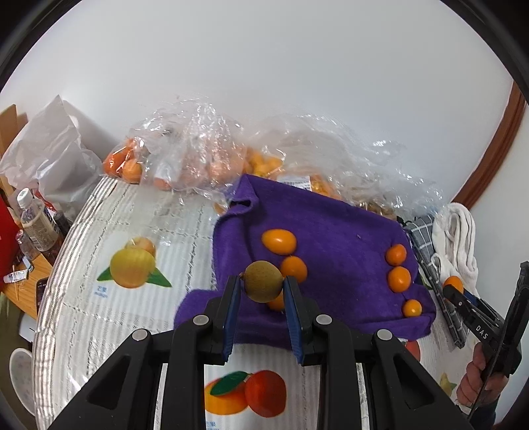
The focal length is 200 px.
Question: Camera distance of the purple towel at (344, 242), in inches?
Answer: About 12.1 in.

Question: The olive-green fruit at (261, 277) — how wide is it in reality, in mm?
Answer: About 24 mm.

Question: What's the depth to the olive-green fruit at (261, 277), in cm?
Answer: About 11.6 cm.

